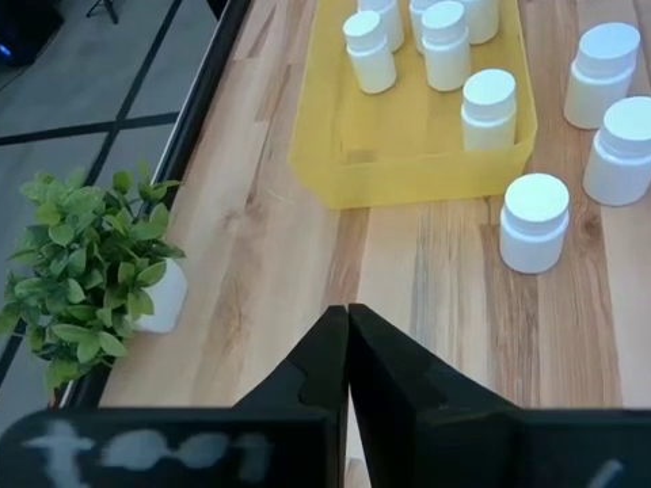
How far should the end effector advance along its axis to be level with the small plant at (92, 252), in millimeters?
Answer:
201 mm.
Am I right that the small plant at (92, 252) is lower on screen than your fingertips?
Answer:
No.
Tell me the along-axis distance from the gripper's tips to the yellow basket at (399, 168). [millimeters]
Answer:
241 mm.
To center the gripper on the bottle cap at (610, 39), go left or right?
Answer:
Right.
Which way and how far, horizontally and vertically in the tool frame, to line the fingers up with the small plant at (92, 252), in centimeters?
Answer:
Left: 17.0 cm, then down: 5.6 cm.
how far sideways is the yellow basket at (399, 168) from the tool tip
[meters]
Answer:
Right: 0.056 m.
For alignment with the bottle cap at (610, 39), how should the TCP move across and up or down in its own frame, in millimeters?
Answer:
Right: 196 mm, then up: 88 mm.
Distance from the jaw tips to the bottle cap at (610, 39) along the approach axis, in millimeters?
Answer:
236 mm.
